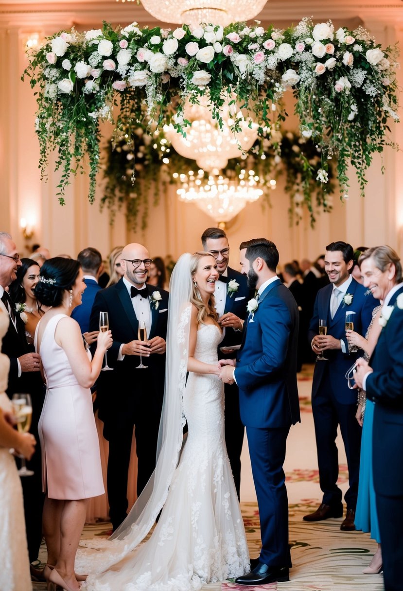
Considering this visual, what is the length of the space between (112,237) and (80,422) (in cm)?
987

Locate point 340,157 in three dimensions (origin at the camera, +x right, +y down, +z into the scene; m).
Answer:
(0.93, -0.93, 4.54)

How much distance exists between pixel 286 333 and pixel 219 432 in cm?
78

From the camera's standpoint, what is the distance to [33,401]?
4.18 m

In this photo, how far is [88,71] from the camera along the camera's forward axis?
4371mm

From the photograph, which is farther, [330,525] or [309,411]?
[309,411]

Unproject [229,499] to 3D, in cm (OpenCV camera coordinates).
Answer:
(16, 118, 391)

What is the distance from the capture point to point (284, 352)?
365 cm

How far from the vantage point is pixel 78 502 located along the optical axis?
3.64 m

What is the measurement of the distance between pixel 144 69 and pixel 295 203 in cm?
977

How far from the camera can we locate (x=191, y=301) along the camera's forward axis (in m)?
4.07

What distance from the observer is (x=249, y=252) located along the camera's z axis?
153 inches

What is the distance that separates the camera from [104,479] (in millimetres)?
5309

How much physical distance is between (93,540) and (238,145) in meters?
2.73

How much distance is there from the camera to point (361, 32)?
4438 mm

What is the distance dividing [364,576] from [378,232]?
25.6ft

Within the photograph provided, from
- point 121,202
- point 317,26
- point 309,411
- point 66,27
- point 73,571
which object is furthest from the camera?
point 121,202

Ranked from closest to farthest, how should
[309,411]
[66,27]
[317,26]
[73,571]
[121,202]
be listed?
[73,571], [317,26], [309,411], [66,27], [121,202]

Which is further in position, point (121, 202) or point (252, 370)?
point (121, 202)

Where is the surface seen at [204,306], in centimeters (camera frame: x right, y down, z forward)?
(2, 7, 406)

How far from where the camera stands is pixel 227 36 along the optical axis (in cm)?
430

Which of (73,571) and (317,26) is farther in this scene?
(317,26)

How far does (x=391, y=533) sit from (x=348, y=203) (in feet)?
27.5
